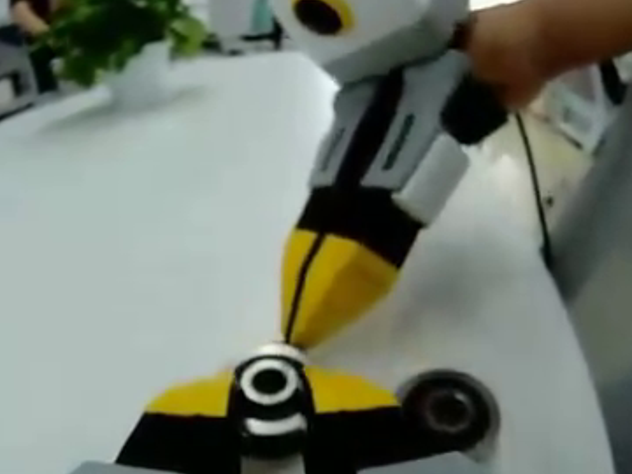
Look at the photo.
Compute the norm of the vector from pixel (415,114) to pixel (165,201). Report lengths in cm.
23.1 cm
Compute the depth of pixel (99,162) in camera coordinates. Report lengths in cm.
38.9 cm
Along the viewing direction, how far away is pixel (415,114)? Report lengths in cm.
13.6 cm
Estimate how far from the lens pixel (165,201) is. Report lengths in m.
0.296 m
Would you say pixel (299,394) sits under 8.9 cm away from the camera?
no
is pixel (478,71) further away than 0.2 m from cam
no
